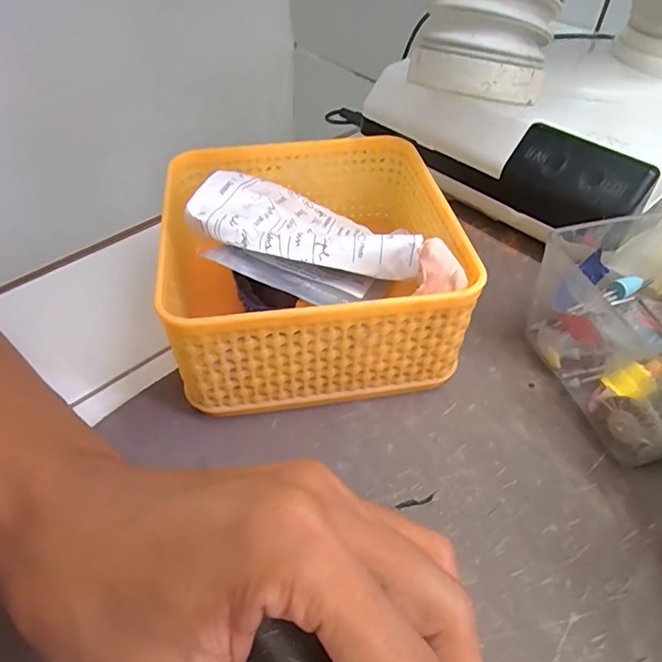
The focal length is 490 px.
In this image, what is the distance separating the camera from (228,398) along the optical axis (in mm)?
213

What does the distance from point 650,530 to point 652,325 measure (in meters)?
0.099

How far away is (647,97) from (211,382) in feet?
1.007

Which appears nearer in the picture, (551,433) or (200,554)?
(200,554)

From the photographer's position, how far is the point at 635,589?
17.9 cm

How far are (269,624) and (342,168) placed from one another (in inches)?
8.84

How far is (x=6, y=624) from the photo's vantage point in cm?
16.8

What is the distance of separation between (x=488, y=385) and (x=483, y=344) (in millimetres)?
27

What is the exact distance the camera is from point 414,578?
0.433 feet

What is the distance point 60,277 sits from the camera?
305mm

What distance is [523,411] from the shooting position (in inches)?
9.06

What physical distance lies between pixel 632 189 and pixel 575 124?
0.192 ft

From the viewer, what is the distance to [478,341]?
0.259m

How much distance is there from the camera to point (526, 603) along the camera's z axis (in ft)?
0.577

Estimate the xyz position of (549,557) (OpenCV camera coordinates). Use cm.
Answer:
(8.2, 8.6, 18.6)

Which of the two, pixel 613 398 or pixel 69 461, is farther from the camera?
pixel 613 398

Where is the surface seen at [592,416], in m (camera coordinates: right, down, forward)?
(0.116, 0.038, 0.218)

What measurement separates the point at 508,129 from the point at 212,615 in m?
0.282

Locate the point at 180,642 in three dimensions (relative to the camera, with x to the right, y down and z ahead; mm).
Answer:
(-36, 75, 118)

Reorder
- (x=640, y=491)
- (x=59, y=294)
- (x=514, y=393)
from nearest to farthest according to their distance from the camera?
(x=640, y=491) → (x=514, y=393) → (x=59, y=294)

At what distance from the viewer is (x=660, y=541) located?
0.190m

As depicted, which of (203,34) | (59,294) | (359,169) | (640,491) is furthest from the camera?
(203,34)

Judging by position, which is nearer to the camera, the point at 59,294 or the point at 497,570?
the point at 497,570
